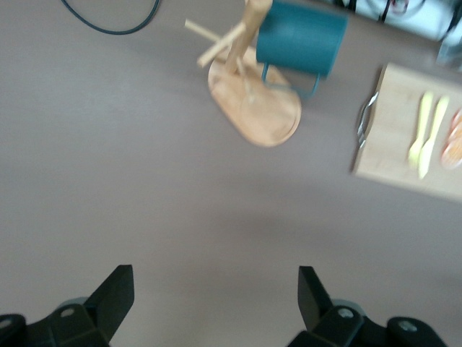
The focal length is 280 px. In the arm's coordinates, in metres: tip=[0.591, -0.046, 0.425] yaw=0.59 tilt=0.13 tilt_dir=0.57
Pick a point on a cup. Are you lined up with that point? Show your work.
Cup: at (299, 45)
Spot straight below the gripper: (202, 188)
Error right in the picture ≈ 0.116 m
Error up in the picture ≈ 0.200 m
Picture right, in the arm's axes = (cos(yaw), sin(yaw)) = (cos(0.59), sin(0.59)) = (0.831, 0.556)
Picture up, in the arm's axes = (-sin(yaw), cos(yaw)) = (-0.556, 0.831)
Move = error right · picture right + error up · picture up = 0.116 · (0.831, 0.556) + 0.200 · (-0.556, 0.831) = (-0.015, 0.231) m
New position = tip + move = (0.591, -0.046) + (-0.015, 0.231) = (0.576, 0.185) m
Length of the move = √((-0.015)² + 0.231²) = 0.231 m
Lined up (within 0.02 m)? 0.231 ≥ 0.02, so no
